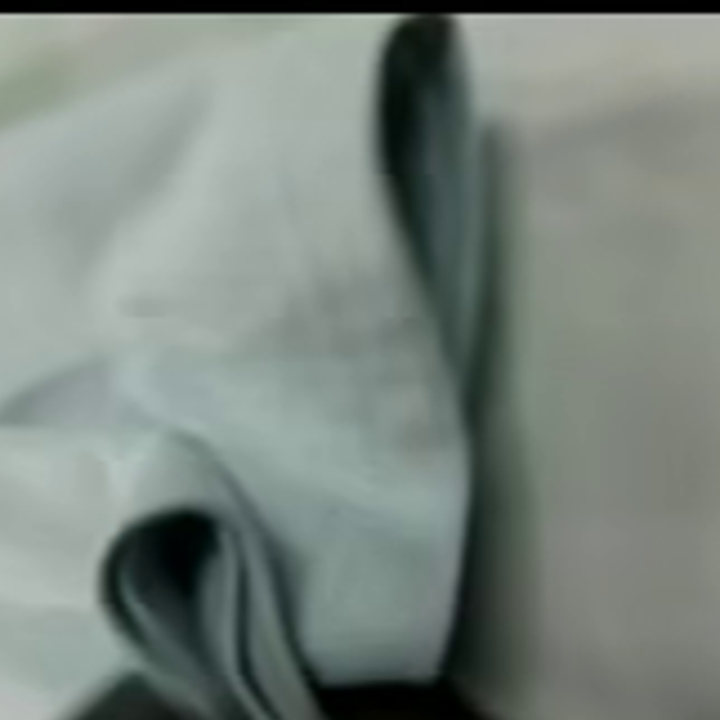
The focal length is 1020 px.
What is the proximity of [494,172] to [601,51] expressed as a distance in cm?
2.2

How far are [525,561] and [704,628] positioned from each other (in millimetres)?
27

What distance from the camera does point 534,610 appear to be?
0.145m

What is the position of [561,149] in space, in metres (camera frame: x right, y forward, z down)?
(0.024, 0.128, -0.025)

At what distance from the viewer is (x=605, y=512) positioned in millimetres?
135

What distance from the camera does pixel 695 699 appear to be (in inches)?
5.03

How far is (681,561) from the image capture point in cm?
12.5

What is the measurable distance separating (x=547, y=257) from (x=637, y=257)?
0.043ft

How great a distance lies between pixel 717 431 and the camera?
11.9 cm

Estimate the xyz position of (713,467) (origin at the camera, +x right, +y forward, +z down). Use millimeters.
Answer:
(40, 120, 12)

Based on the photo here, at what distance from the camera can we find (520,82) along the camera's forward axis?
130 millimetres

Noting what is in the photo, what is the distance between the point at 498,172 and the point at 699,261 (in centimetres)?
3.0

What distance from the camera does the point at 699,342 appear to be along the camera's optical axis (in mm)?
118

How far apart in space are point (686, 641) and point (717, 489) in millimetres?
21

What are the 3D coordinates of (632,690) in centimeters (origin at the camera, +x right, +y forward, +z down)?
(3.7, 13.9, 4.5)

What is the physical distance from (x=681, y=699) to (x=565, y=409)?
0.128ft

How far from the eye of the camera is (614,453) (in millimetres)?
130

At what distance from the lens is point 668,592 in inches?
5.00

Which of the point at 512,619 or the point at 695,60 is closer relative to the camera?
the point at 695,60
